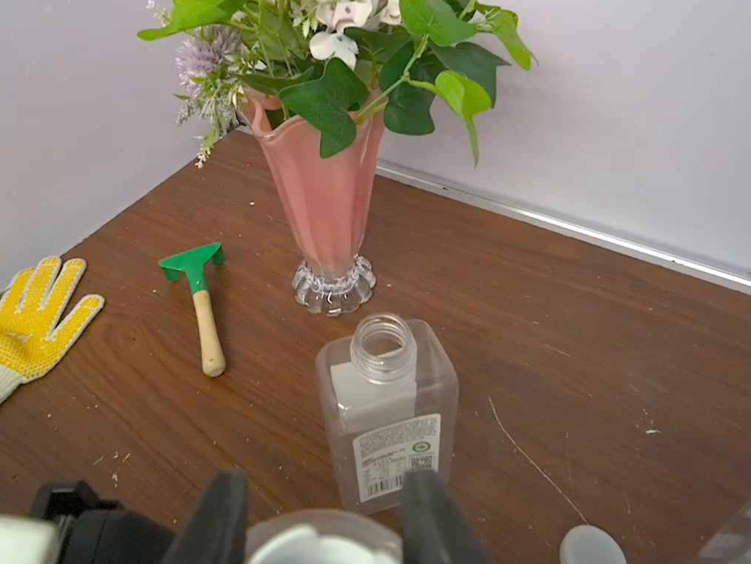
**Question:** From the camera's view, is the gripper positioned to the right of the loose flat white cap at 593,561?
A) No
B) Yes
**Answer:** A) No

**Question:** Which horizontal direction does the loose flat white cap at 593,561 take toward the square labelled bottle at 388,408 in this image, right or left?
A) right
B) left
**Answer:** B) left

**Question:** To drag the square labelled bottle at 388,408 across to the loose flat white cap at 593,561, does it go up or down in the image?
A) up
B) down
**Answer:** B) down

